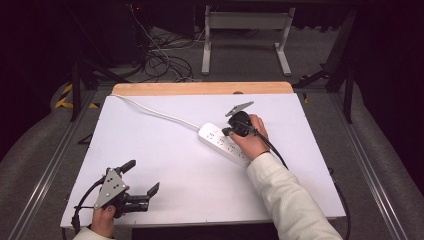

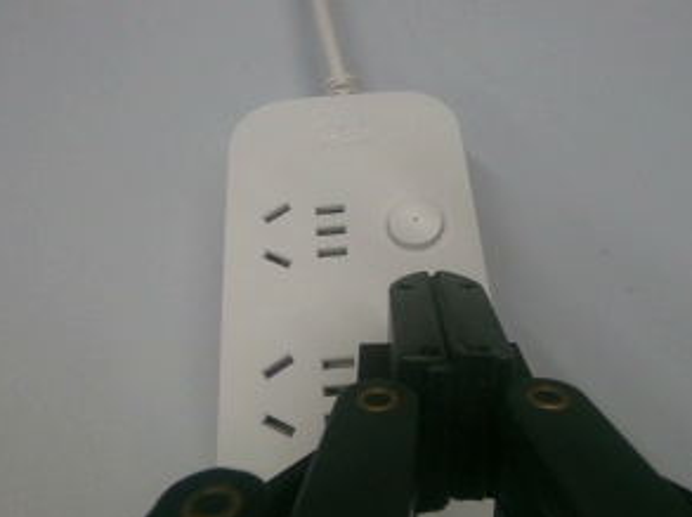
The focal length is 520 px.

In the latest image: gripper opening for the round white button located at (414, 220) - 1.4 cm.
